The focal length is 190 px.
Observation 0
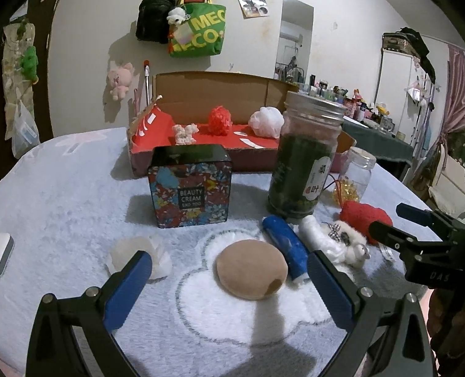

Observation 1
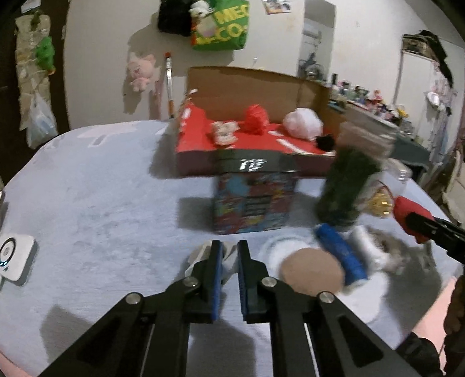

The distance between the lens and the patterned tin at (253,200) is 14.9 centimetres.
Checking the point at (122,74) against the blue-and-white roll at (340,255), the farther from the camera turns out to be the point at (122,74).
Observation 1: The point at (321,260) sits 13.9 centimetres from the camera.
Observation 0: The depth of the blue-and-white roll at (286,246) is 14.6 centimetres.
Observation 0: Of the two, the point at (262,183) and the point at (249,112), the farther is the point at (249,112).
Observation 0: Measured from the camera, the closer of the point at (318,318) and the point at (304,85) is the point at (318,318).
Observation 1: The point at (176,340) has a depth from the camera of 4.2 centimetres.
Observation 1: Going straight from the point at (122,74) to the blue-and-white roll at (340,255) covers 143.1 centimetres.
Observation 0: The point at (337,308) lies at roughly 6.3 centimetres from the camera.
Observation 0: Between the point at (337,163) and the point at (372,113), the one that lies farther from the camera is the point at (372,113).
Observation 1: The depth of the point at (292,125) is 38.5 centimetres.
